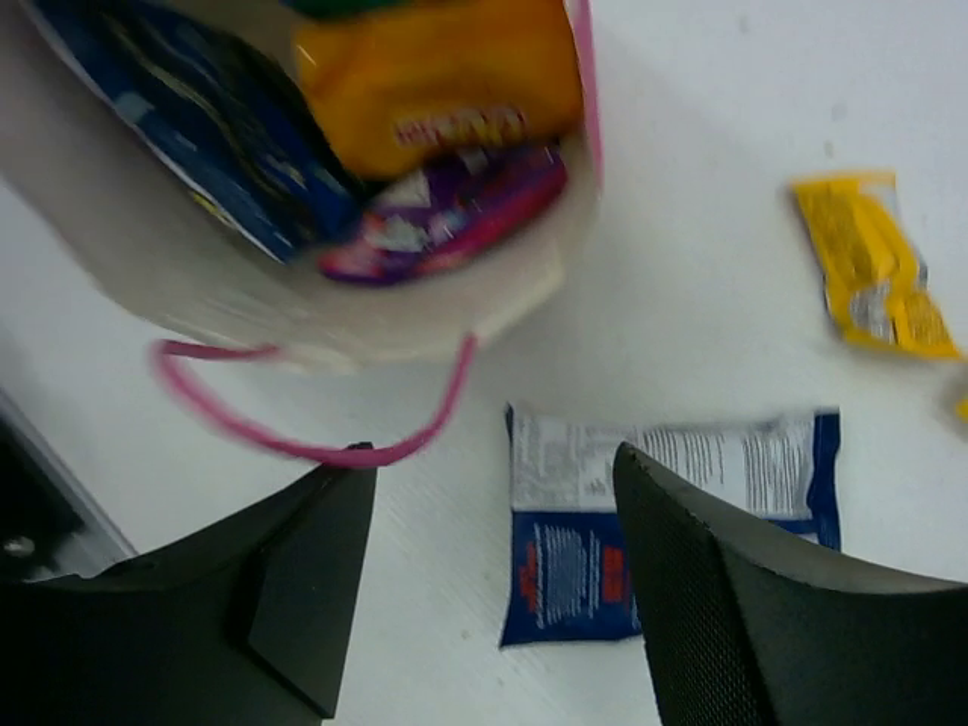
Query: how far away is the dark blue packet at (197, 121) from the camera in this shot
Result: 25.8 cm
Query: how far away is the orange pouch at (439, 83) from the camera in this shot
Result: 26.5 cm
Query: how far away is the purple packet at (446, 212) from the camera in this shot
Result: 29.8 cm
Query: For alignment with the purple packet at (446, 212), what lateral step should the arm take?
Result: Left: 2.4 cm
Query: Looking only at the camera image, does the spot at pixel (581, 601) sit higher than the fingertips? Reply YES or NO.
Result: NO
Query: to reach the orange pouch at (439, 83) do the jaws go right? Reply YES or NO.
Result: NO
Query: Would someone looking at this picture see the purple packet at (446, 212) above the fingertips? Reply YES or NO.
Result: YES
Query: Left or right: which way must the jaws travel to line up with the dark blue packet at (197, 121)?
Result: Left
